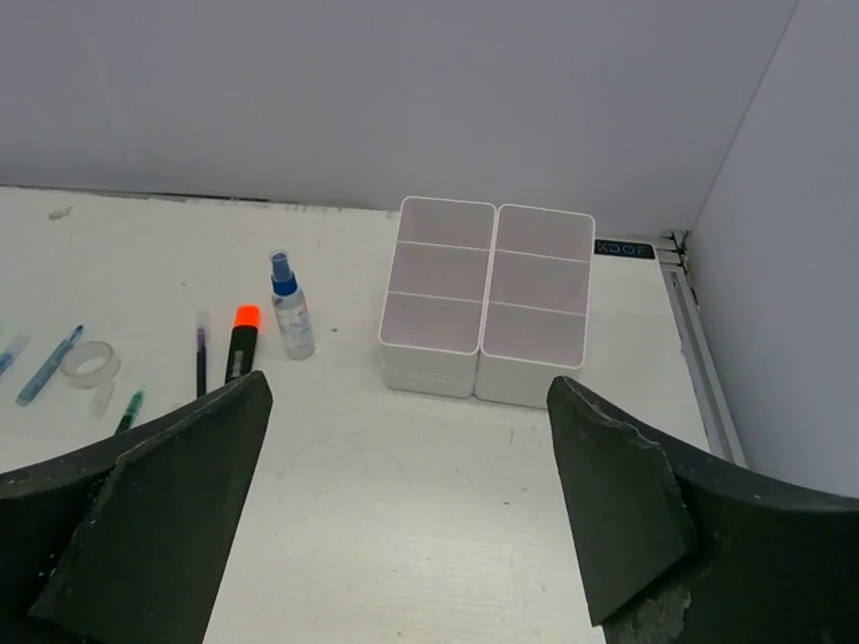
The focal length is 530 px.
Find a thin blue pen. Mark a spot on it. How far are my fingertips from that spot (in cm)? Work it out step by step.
Where the fingertips would meet: pixel (407, 388), depth ~ 14.9 cm
Thin blue pen: pixel (31, 389), depth ~ 52.3 cm
Forward = object depth - fingertip depth = 52.3 - 14.9 = 37.4 cm
Right of the fingertips ~ -39.5 cm
Down from the fingertips ~ 4.4 cm
Distance = sqrt(forward**2 + right**2 + down**2) = sqrt(37.4**2 + (-39.5)**2 + 4.4**2) = 54.6 cm
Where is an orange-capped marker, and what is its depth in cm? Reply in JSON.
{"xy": [246, 329], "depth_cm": 57.3}
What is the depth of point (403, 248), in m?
0.522
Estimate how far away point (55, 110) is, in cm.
72.7
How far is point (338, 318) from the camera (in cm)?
60.7
